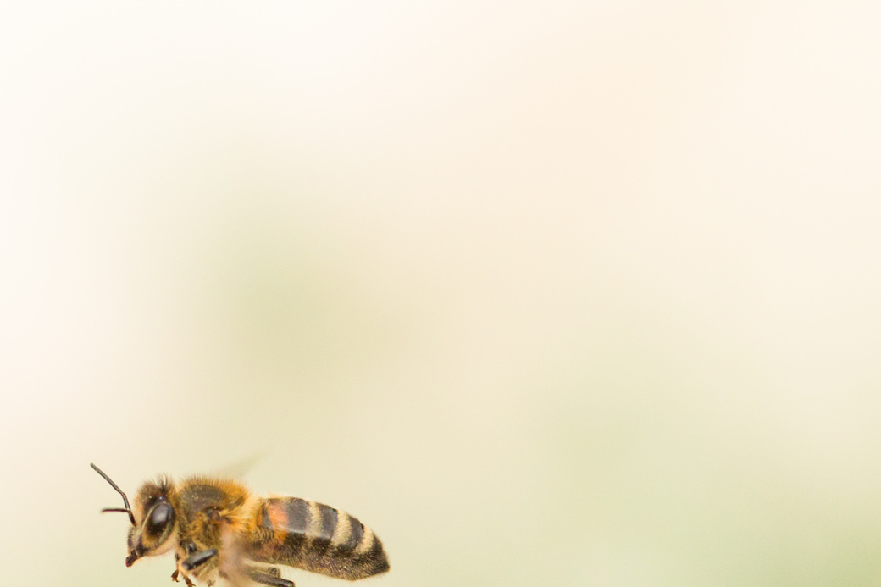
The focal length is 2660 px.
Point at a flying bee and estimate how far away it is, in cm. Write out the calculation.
Location: (244, 547)
Endpoints: (104, 512), (385, 571)
Apparent size = √((385 − 104)² + (571 − 512)²) = 287 px
Physical size ≈ 1.4 cm
Depth = focal length × physical size ÷ apparent size = 2660 × 1.4 ÷ 287 = 13.0 cm
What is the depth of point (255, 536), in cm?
13.2
